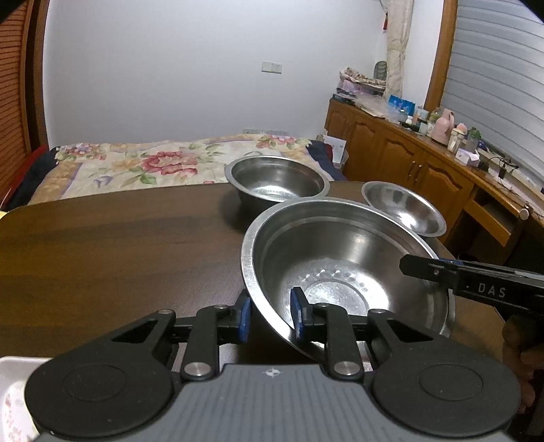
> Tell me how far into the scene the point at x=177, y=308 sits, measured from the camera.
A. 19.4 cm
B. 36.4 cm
A
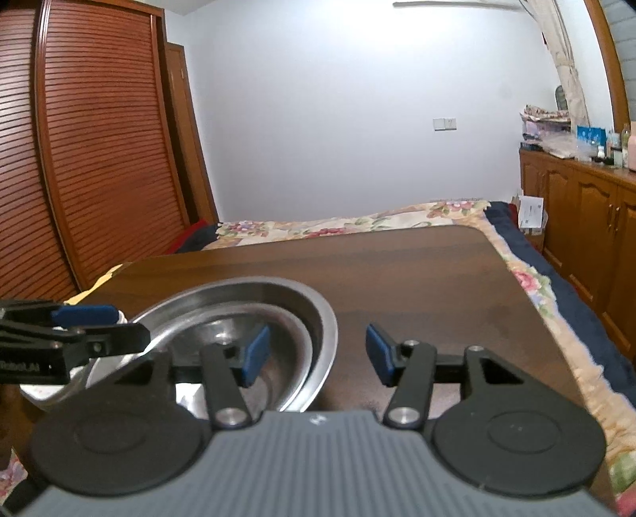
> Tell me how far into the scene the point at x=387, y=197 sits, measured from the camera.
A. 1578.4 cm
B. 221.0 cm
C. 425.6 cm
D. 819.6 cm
B
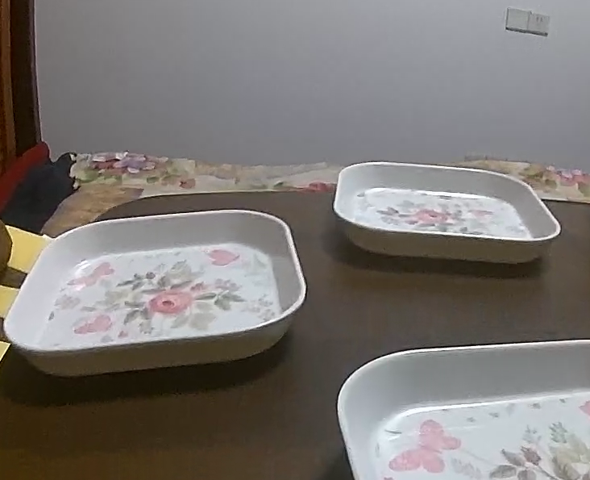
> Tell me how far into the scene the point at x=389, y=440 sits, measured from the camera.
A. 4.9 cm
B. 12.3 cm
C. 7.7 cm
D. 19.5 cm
D
